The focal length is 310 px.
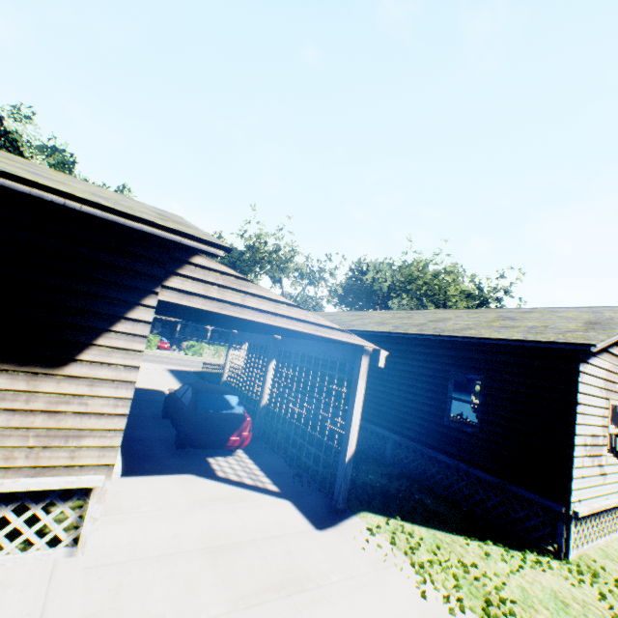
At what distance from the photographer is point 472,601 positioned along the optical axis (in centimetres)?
485

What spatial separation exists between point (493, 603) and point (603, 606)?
7.27 ft

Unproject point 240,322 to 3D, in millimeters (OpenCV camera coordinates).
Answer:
(-1501, 287, 6812)

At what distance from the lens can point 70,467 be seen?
4.22m

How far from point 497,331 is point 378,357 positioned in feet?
11.5

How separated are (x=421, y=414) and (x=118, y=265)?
372 inches

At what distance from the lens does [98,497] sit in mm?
4375

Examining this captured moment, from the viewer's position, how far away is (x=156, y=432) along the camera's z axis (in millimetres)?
9719

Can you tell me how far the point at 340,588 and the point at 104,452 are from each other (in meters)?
3.99

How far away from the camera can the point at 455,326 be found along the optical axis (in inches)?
386

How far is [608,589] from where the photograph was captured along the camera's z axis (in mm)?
5758

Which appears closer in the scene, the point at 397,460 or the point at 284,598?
the point at 284,598

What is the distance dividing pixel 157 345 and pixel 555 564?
42.0m

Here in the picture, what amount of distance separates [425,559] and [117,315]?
682 cm

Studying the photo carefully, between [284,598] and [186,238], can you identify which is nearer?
[186,238]

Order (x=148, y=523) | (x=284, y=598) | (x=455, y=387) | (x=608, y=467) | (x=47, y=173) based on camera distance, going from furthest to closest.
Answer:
(x=455, y=387) > (x=608, y=467) > (x=47, y=173) > (x=148, y=523) > (x=284, y=598)

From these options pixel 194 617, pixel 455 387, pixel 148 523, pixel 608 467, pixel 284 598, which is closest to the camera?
pixel 194 617

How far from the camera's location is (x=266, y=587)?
4.34 metres

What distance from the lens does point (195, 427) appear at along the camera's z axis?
324 inches

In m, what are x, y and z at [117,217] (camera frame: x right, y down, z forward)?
(-2.18, -1.04, 3.51)

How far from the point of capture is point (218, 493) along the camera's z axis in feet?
21.8

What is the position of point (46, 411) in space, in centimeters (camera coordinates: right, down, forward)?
(-348, 137, 410)

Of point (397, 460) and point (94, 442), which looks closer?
point (94, 442)
